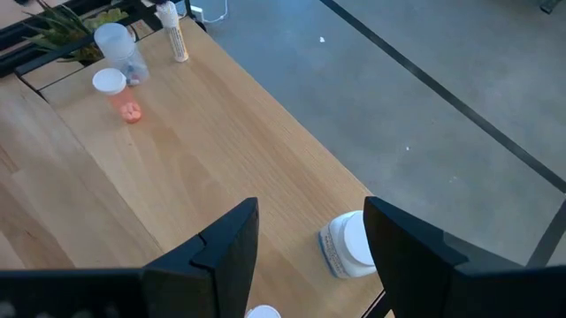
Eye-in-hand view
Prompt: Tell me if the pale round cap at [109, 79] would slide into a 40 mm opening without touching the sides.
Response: yes

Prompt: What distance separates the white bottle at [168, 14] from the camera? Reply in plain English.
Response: 293 mm, roughly.

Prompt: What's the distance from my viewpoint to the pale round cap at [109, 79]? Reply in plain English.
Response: Maybe 261 mm.

